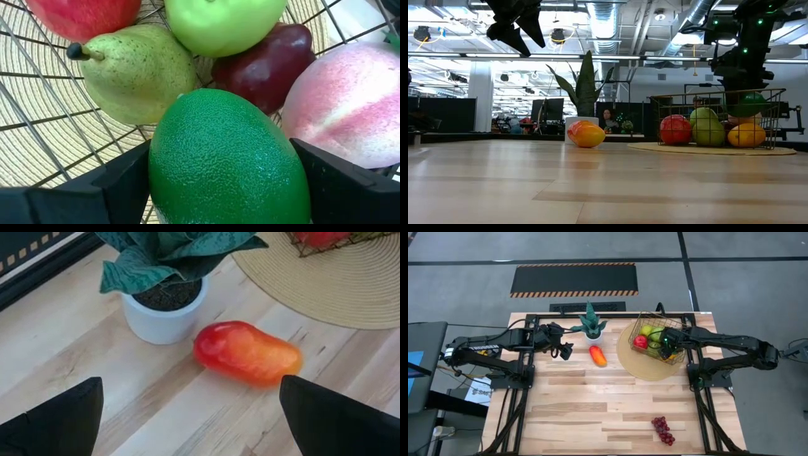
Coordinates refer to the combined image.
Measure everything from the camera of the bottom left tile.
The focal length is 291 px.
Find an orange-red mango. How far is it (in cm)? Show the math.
Location: (248, 351)
Endpoints: (199, 333), (295, 374)
Size in pixels = √((295 - 199)² + (374 - 333)²) = 104 px
Physical size ≈ 11.1 cm
Depth = focal length · physical size / size in pixels = 291 · 11.1 / 104 = 31.1 cm
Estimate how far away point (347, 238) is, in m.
0.438
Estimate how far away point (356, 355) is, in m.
0.362
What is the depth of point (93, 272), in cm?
39.5
